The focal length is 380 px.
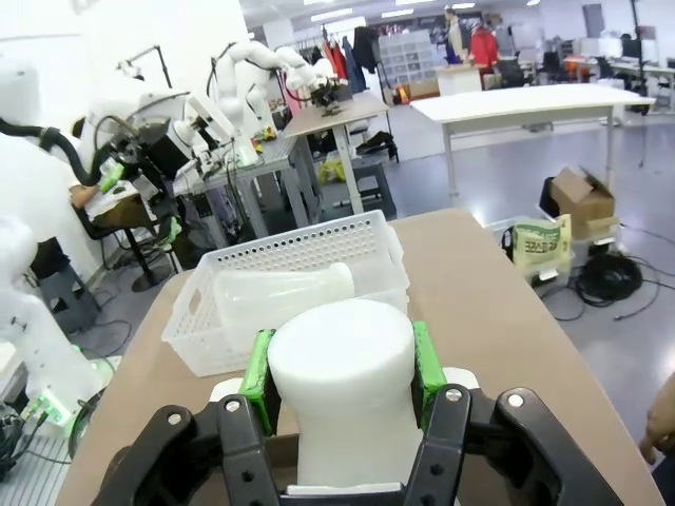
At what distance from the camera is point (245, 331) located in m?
0.403

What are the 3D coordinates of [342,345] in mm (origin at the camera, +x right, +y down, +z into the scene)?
(1, 29, 129)

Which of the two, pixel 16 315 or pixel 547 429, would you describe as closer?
pixel 547 429

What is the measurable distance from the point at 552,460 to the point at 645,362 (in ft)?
5.210

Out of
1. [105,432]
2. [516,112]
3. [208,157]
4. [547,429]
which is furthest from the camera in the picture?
[208,157]

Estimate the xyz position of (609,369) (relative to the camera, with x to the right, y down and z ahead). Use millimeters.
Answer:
(1036, 414, 1163)

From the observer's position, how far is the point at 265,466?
0.084m

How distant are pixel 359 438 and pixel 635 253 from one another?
223.3cm

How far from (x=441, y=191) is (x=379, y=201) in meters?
0.629

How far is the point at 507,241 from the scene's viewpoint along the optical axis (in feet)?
5.739

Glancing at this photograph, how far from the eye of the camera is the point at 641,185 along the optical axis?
2238 millimetres

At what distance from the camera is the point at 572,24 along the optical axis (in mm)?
4149

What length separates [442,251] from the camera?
55.8 cm

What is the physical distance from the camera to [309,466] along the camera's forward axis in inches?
5.13

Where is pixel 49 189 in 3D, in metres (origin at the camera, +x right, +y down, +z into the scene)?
(-2.525, -0.630, 2.621)

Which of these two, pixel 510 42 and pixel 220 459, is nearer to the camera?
pixel 220 459

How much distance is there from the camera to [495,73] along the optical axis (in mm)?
4560

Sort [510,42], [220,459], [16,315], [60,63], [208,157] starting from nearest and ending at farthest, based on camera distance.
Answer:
1. [220,459]
2. [16,315]
3. [208,157]
4. [60,63]
5. [510,42]

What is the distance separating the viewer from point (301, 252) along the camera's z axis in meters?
0.576

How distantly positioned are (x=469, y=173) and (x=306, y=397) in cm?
338.8

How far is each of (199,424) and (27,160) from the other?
353.9 cm

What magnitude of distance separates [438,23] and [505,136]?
2.227 m
